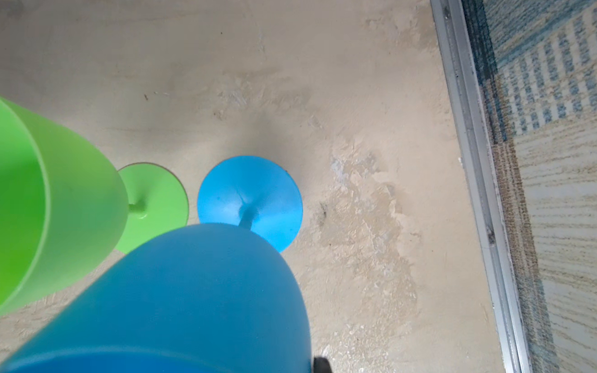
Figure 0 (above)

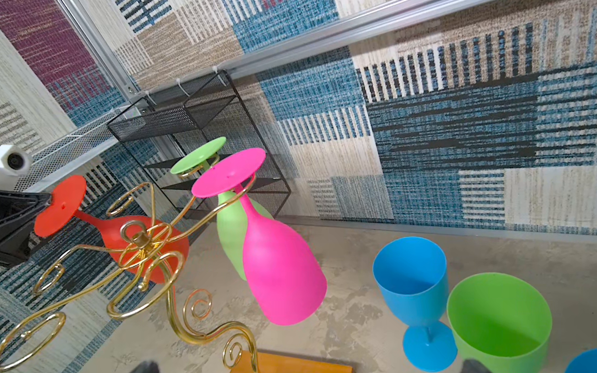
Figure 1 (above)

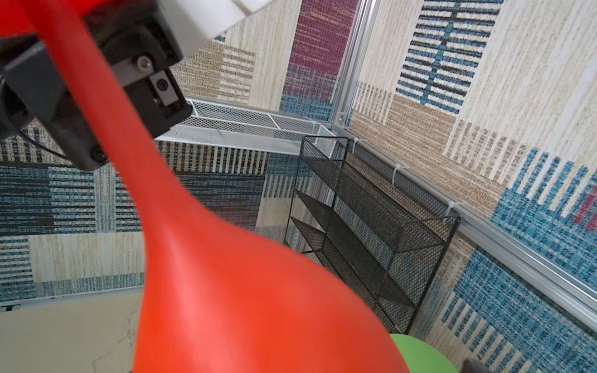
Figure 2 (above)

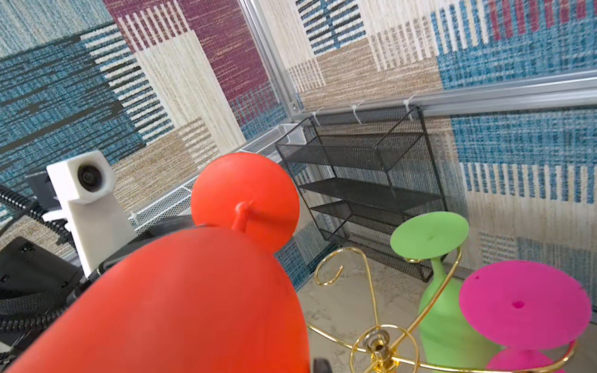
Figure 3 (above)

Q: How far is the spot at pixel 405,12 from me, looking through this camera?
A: Around 50.1 cm
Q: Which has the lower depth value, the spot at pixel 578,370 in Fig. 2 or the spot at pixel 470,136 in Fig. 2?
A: The spot at pixel 578,370 in Fig. 2
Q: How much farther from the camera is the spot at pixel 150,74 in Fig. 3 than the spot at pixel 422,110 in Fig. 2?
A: 10.2 cm
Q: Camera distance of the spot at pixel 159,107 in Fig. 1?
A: Around 80.4 cm
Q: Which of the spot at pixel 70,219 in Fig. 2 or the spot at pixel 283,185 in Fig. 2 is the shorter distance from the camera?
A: The spot at pixel 70,219 in Fig. 2
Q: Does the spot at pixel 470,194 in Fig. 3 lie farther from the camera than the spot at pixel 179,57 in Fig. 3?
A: No
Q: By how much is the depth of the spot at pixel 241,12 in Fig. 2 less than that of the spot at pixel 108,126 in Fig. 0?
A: 9.4 cm
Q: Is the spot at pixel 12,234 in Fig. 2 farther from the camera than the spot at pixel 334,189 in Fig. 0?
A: Yes
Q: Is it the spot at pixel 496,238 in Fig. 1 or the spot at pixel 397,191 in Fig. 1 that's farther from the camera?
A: The spot at pixel 397,191 in Fig. 1
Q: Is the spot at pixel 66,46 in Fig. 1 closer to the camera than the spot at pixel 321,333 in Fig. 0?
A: No
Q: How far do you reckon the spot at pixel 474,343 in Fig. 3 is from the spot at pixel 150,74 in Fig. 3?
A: Around 72.2 cm
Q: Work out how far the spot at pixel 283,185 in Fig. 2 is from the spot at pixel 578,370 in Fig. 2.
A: Around 64.1 cm
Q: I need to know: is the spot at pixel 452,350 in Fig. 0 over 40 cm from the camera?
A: No
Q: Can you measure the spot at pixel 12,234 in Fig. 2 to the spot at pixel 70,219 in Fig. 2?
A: Around 9.6 cm
